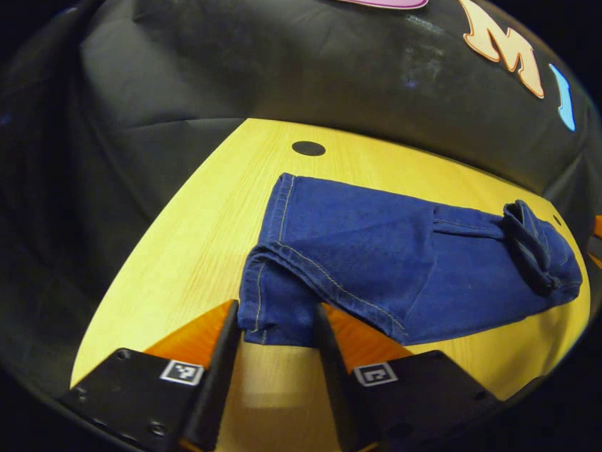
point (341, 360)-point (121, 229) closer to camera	Point (341, 360).
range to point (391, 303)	163mm.
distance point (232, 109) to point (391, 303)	466mm.
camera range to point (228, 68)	319mm.
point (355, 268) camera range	180mm.
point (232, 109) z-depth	398mm.
